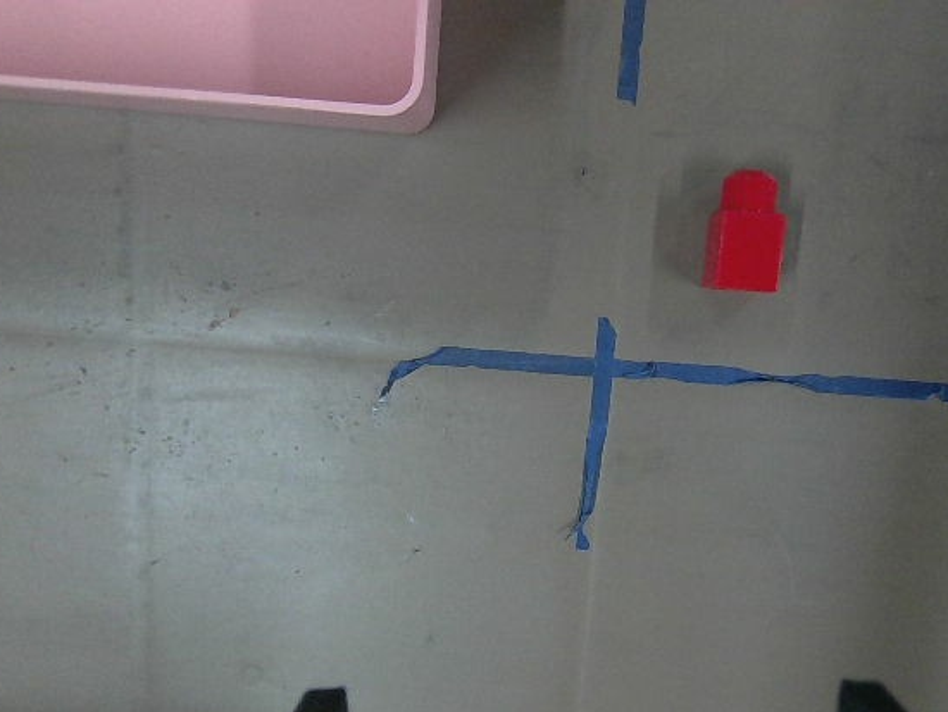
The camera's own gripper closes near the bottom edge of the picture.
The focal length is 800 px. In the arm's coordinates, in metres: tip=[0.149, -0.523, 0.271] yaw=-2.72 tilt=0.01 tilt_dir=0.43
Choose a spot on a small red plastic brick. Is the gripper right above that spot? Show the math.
Small red plastic brick: pixel (745, 242)
Spot straight below the gripper: (557, 463)
Error right in the image ≈ 0.091 m
Error up in the image ≈ 0.113 m
Image right, in the arm's axes = (cos(yaw), sin(yaw)) = (cos(-2.72), sin(-2.72)) = (-0.912, -0.409)
Image up, in the arm's axes = (-sin(yaw), cos(yaw)) = (0.409, -0.912)
Move = error right · image right + error up · image up = 0.091 · (-0.912, -0.409) + 0.113 · (0.409, -0.912) = (-0.037, -0.140) m
Target = tip + move = (0.149, -0.523) + (-0.037, -0.140) = (0.112, -0.663) m
Length of the move = √((-0.037)² + (-0.140)²) = 0.145 m
Lined up (within 0.02 m)? 0.145 ≥ 0.02, so no
